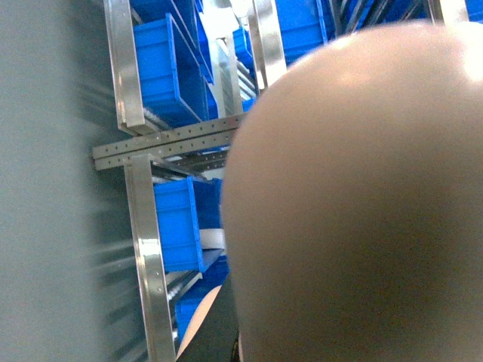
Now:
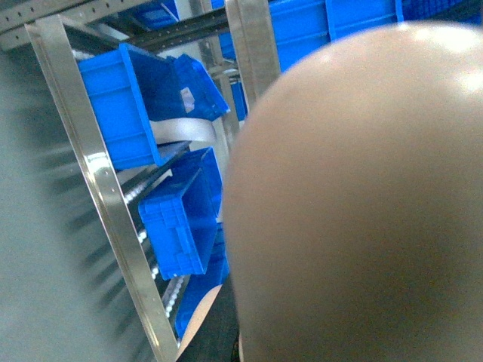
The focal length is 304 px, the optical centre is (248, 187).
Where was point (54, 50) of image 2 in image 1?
[139, 176]
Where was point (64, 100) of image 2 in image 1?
[137, 213]
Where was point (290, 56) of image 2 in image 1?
hidden
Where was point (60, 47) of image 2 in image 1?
[144, 174]
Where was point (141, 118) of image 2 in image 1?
[194, 232]
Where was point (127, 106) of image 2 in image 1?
[185, 221]
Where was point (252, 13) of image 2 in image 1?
hidden
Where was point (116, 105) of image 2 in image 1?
[176, 220]
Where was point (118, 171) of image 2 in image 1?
[165, 272]
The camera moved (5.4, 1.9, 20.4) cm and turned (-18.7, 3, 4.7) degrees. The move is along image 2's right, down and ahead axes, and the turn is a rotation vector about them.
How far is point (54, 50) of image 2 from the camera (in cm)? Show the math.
In image 1: (139, 176)
Lens distortion: small
With the camera's turn undone = (139, 176) rotated by (18.7, -3, -4.7) degrees = (108, 81)
Parallax in x = 108 - 54 = 54 px
Pixels from centre = 108 - 248 = -140 px
Depth = (focal length * move right - pixels from centre * move ahead) / parallax = (304 * 5.4 - (-140) * 20.4) / 54 = (1641.6 - (-2856)) / 54 = 4497.6 / 54 = 83.3 cm
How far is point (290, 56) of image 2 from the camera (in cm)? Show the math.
In image 1: hidden, so can't triangulate
Estimated depth ≈ 75.1 cm
